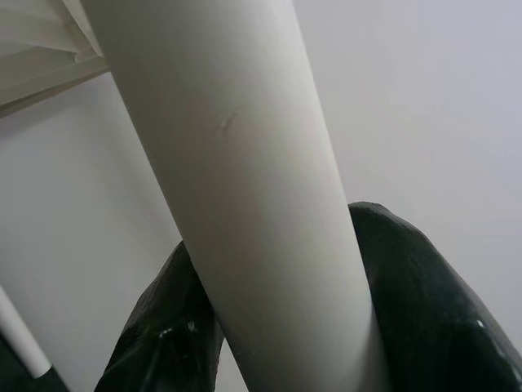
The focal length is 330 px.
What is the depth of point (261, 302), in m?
0.058
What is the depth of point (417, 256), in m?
0.062
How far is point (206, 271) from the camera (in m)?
0.063
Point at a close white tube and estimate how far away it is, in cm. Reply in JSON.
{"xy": [207, 147], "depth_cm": 5.5}
